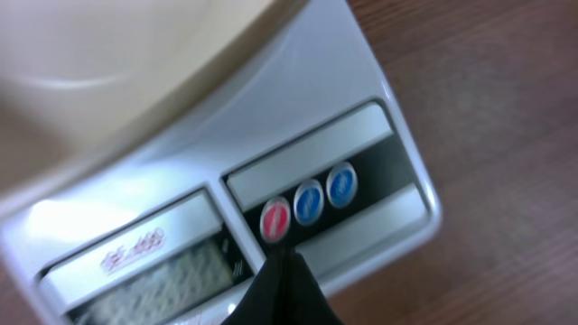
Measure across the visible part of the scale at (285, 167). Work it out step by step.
True size ≈ 15.3 cm
Edges: (34, 309), (397, 105)
Size in pixels = √((397 - 34)² + (309 - 105)²) = 416 px
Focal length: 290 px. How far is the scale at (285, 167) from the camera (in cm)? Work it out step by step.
Depth = focal length · true size / size in pixels = 290 · 15.3 / 416 = 10.7 cm
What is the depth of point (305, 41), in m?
0.110
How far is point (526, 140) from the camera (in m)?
0.142
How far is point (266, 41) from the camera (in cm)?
10.5
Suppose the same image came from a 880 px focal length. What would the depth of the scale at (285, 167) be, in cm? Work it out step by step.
Depth = focal length · true size / size in pixels = 880 · 15.3 / 416 = 32.4 cm
